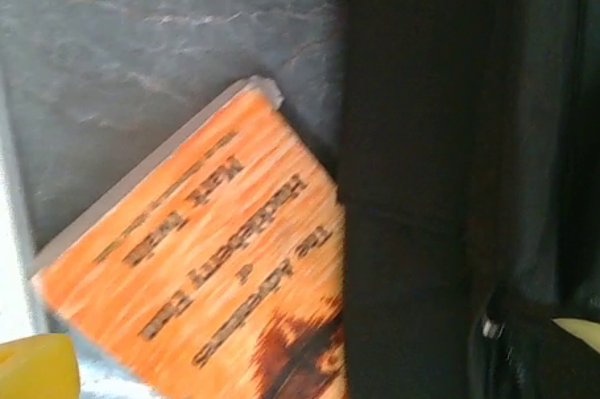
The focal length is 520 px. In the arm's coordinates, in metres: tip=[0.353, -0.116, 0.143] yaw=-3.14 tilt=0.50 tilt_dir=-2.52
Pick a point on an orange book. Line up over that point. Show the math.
Orange book: at (198, 271)
Going straight down, the gripper lands at: (189, 207)
Error right in the image ≈ 0.002 m
Error up in the image ≈ -0.025 m
Image right, in the arm's axes = (cos(yaw), sin(yaw)) = (cos(-3.14), sin(-3.14)) = (-1.000, -0.002)
Image up, in the arm's axes = (-sin(yaw), cos(yaw)) = (0.002, -1.000)
Move = error right × image right + error up × image up = 0.002 × (-1.000, -0.002) + (-0.025) × (0.002, -1.000) = (-0.002, 0.025) m
Target = tip + move = (0.353, -0.116) + (-0.002, 0.025) = (0.351, -0.091) m
Distance to move = √((-0.002)² + 0.025²) = 0.025 m
Lined up to begin with (within 0.02 m)? 0.025 ≥ 0.02, so no
